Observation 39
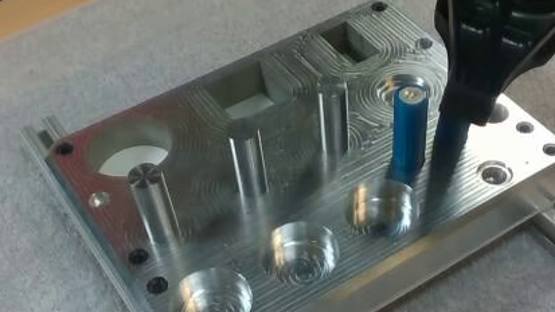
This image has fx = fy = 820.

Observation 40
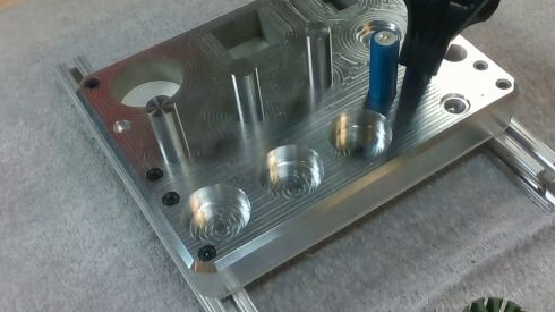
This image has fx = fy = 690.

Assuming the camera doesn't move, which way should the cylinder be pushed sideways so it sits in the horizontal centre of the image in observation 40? left
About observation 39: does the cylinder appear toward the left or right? left
